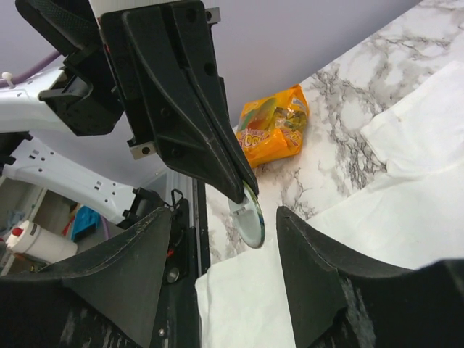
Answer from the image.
(1) Which way is the white T-shirt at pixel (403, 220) from the fingertips, left or right, and how far in mm? Just the number. Count right as positive.
Solution: +227
(2) What's the range from the camera to the white T-shirt in mm? Just the number.
Solution: 366
